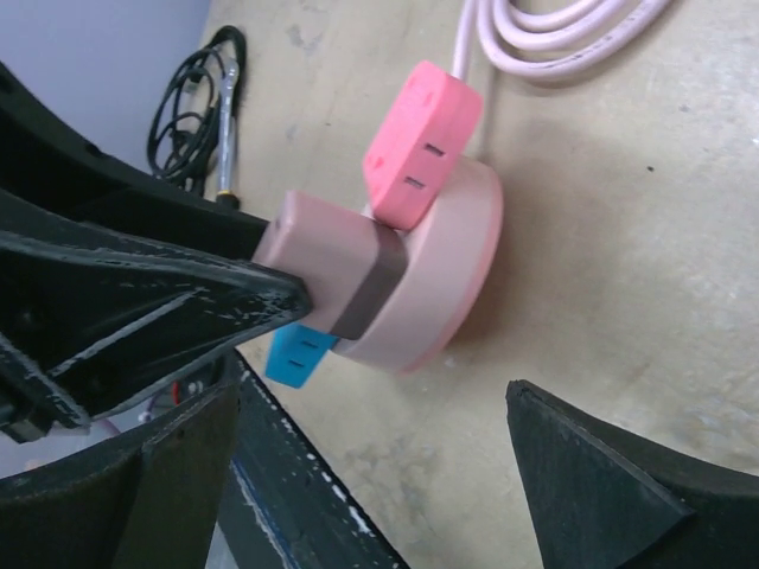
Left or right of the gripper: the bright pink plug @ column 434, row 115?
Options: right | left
right

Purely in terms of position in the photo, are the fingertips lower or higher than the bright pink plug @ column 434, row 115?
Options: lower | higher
lower

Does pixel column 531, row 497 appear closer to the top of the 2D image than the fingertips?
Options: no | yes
no

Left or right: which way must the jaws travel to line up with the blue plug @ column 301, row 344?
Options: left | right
left

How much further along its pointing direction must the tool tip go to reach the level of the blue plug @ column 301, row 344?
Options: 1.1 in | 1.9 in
1.9 in

